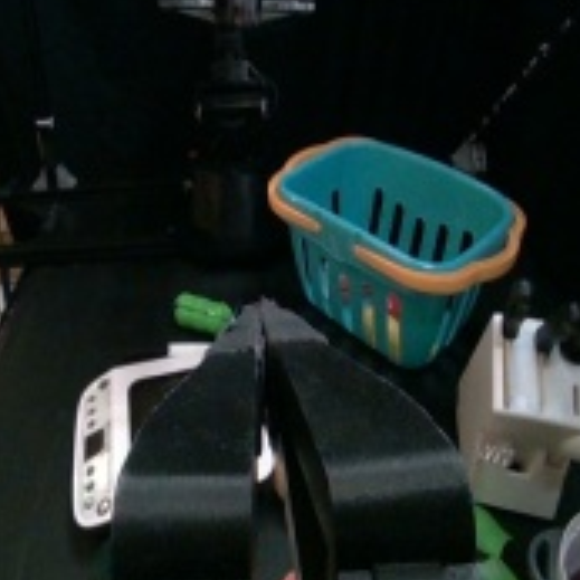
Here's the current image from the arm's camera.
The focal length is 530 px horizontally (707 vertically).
> Need the farther of the spot at pixel x=41, y=65 and the spot at pixel x=112, y=437 from the camera.
the spot at pixel x=41, y=65
> What's the front-to-back distance from the spot at pixel x=216, y=534 to the spot at pixel x=434, y=380, relative to the camera (cm)?
approximately 52.5 cm
> Is the spot at pixel x=544, y=152 more in the foreground than the spot at pixel x=41, y=541?
no
> Find the real distance, not the image one, between the spot at pixel x=41, y=65 and the spot at pixel x=216, y=534. (in cm)
approximately 76.8 cm
> What's the depth of the spot at pixel x=8, y=323 in this frame (cm)?
approximately 59.8 cm
> how far is it the spot at pixel x=434, y=380 to the spot at pixel x=8, y=323
(in cm)
approximately 49.4 cm
> If I drew a straight line from the spot at pixel x=112, y=437 to the spot at pixel x=544, y=152, how long would it be (cm)?
approximately 65.6 cm
